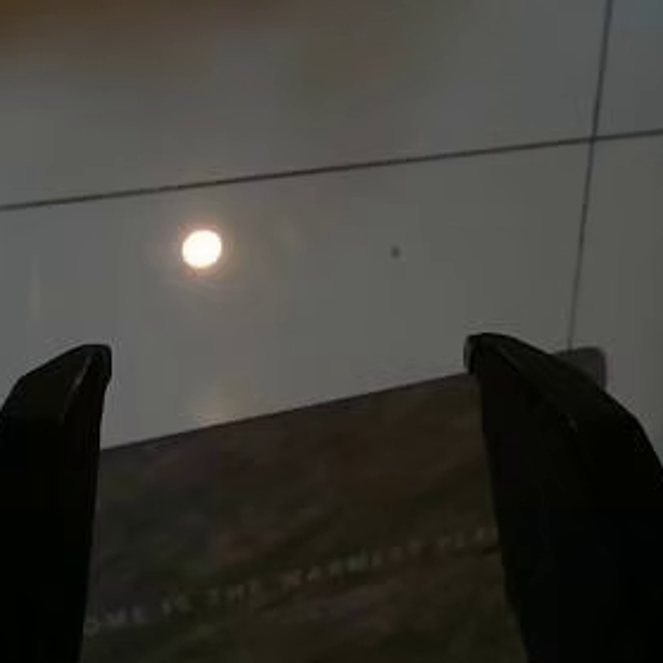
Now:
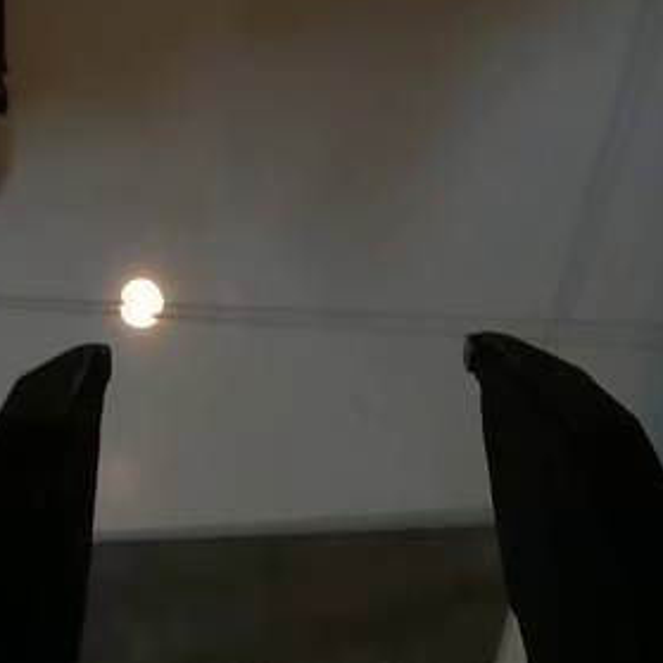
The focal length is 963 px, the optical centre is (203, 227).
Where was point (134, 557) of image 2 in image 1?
[197, 447]
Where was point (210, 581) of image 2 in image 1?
[277, 466]
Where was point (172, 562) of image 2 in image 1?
[234, 452]
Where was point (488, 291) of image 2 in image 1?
[508, 113]
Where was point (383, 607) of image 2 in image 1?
[461, 465]
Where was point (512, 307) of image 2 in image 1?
[537, 127]
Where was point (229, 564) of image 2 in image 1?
[293, 446]
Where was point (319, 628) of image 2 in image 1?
[399, 497]
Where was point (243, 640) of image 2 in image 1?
[323, 521]
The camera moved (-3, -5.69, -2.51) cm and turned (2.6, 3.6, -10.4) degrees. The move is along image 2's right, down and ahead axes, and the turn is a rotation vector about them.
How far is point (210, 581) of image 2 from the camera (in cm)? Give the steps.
In image 1: (277, 466)
Lens distortion: small
Corrected for the turn = (277, 466) rotated by (-2.6, -3.6, 10.4) degrees = (168, 516)
Parallax in y = 516 − 581 = -65 px
Pixels from centre = 516 − 227 = 289 px
Depth = (focal length × move down − pixels from centre × move ahead) ÷ parallax = (963 × (-5.69) − 289 × (-2.51)) ÷ (-65) = (-5479.47 − (-725.39)) ÷ (-65) = -4754.08 ÷ (-65) = 73.1 cm
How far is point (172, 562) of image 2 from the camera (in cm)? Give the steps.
In image 1: (234, 452)
Lens distortion: small
Corrected for the turn = (234, 452) rotated by (-2.6, -3.6, 10.4) degrees = (128, 495)
Parallax in y = 495 − 562 = -67 px
Pixels from centre = 495 − 227 = 268 px
Depth = (focal length × move down − pixels from centre × move ahead) ÷ parallax = (963 × (-5.69) − 268 × (-2.51)) ÷ (-67) = (-5479.47 − (-672.68)) ÷ (-67) = -4806.79 ÷ (-67) = 71.7 cm
